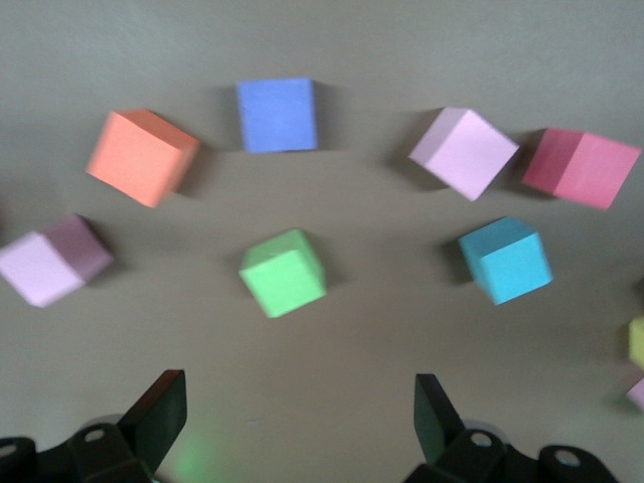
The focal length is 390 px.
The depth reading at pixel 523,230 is 39.1 centimetres.
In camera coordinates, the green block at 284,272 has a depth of 38.4 centimetres.
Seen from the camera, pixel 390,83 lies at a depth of 37.9 centimetres.
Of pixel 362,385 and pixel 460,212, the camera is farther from pixel 362,385.
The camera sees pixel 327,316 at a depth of 47.4 centimetres.
